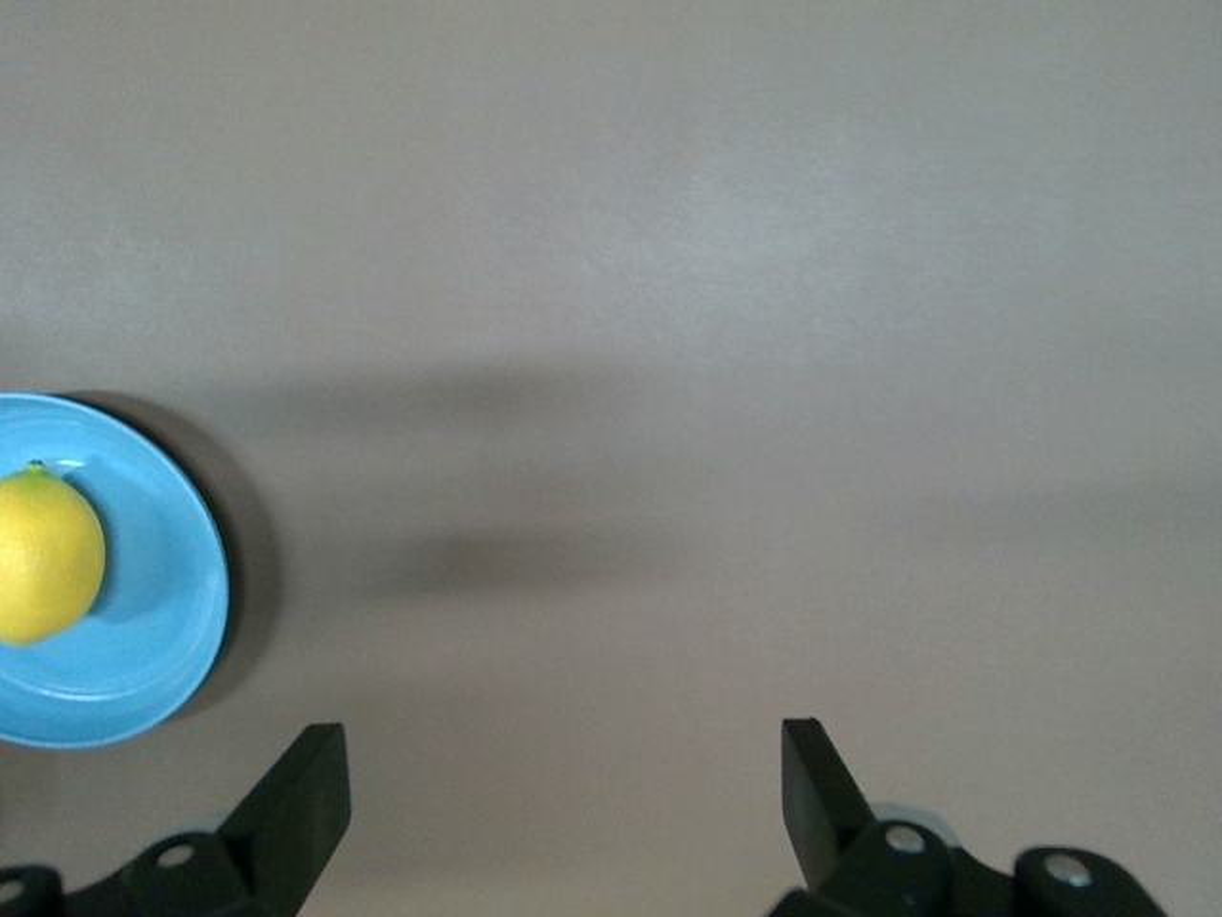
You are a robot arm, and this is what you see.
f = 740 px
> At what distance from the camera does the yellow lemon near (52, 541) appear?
From the viewpoint of this photo, the yellow lemon near (52, 541) is 36.1 cm away.
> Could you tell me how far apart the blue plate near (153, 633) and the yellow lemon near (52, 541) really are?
Between the blue plate near (153, 633) and the yellow lemon near (52, 541), the distance is 8.0 cm.
